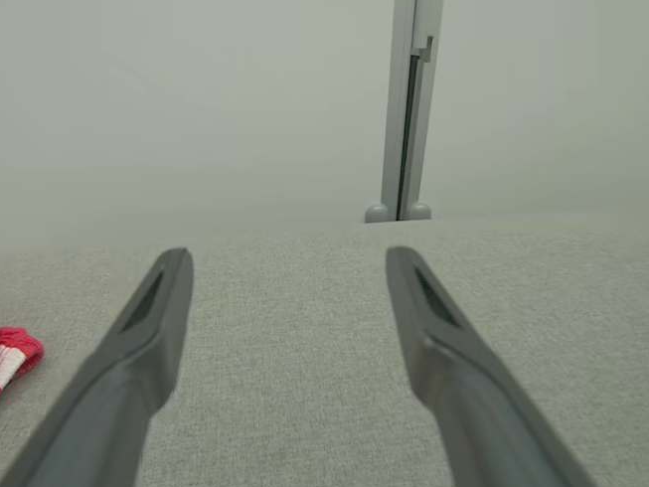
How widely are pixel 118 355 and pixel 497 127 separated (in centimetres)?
81.8

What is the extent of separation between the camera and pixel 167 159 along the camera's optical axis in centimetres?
74.9

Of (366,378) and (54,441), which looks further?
(366,378)

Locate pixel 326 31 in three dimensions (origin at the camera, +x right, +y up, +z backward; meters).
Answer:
(0.004, 0.306, -0.693)

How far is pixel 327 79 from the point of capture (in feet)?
2.38

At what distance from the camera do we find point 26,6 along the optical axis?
2.031 feet

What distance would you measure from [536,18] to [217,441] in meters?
0.74

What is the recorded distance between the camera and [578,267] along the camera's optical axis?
39.6 centimetres

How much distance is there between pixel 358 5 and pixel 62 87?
44.1 cm

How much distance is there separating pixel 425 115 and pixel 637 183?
42.5 cm

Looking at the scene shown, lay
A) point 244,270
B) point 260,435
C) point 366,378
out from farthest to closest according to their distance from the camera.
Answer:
point 244,270 → point 366,378 → point 260,435

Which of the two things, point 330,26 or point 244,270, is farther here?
point 330,26

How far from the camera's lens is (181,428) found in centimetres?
25.3

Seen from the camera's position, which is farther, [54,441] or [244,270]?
[244,270]

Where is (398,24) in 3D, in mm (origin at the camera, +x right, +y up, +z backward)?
(108, 319, -703)

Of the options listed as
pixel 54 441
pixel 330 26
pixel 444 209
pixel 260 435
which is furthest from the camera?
pixel 444 209

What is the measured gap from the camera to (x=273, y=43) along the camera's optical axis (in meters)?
0.69

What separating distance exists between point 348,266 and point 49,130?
1.829ft

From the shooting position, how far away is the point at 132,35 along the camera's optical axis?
0.66 meters

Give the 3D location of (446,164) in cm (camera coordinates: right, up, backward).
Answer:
(20.5, 13.2, -82.0)

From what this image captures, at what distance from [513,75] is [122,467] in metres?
0.82

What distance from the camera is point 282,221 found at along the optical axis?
81.8cm

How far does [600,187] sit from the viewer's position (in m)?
0.88
